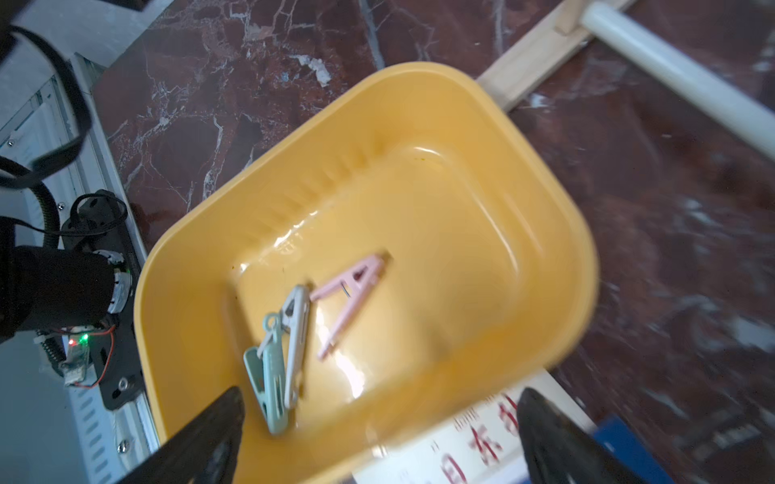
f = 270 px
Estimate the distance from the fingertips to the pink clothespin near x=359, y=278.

Approx. 0.112 metres

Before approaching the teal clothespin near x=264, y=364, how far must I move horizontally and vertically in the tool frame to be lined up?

Left 0.083 metres, down 0.072 metres

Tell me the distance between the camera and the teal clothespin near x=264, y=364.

Approx. 0.196 metres

